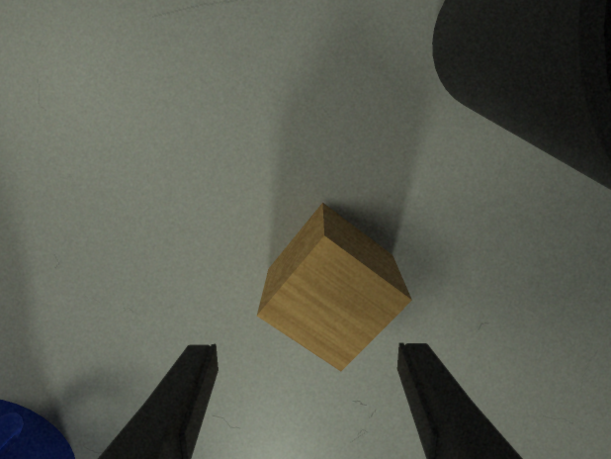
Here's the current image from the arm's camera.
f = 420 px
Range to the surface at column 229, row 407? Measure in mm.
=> The camera is separated from the surface at column 229, row 407 by 209 mm.
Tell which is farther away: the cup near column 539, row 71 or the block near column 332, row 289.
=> Of the cup near column 539, row 71 and the block near column 332, row 289, the more distant from the viewpoint is the block.
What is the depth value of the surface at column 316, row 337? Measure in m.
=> From where the picture was taken, the surface at column 316, row 337 is about 0.149 m away.
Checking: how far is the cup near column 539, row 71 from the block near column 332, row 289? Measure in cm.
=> Straight-line distance, the cup near column 539, row 71 to the block near column 332, row 289: 9.4 cm.
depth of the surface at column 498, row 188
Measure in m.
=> The camera sees the surface at column 498, row 188 at a depth of 0.167 m.
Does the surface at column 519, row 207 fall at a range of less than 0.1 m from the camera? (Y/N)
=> N
